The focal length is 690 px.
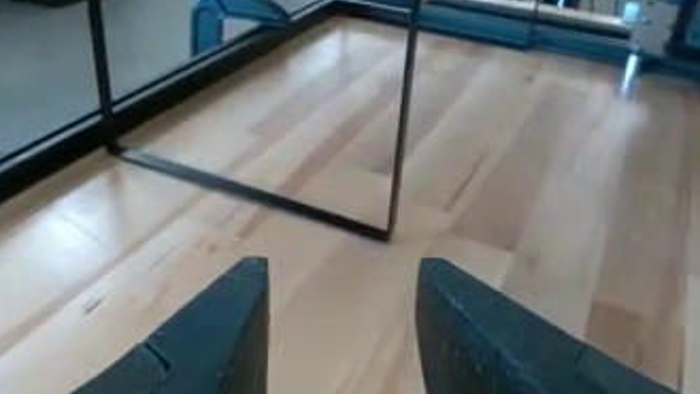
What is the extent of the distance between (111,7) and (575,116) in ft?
11.294

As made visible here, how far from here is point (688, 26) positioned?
0.659 meters

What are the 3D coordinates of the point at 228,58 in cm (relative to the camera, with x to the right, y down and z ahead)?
(-10.7, -12.2, 59.7)

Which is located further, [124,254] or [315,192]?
[315,192]

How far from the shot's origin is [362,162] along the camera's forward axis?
0.475 metres

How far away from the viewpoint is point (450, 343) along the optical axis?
0.300 feet

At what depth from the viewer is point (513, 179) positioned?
0.472 meters

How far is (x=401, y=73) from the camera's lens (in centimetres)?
63.1

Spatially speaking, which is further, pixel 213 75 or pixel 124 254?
pixel 213 75

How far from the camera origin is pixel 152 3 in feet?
12.092

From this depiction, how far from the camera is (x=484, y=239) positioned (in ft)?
1.334

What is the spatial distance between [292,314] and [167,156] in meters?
0.179

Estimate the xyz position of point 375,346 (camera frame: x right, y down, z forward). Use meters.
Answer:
(0.011, 0.068, 0.322)

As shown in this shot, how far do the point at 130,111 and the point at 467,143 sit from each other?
24.6cm

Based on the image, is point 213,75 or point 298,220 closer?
point 298,220

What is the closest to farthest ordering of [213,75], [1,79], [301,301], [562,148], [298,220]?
[301,301]
[298,220]
[562,148]
[213,75]
[1,79]

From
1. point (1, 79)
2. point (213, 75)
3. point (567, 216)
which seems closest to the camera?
point (567, 216)

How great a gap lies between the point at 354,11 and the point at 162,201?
0.443m

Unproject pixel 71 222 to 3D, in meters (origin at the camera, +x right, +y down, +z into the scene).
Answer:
(-0.160, 0.015, 0.382)

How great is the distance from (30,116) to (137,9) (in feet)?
4.539

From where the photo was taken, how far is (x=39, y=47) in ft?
9.710

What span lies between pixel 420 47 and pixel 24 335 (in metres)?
0.502

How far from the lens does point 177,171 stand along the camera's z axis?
439mm
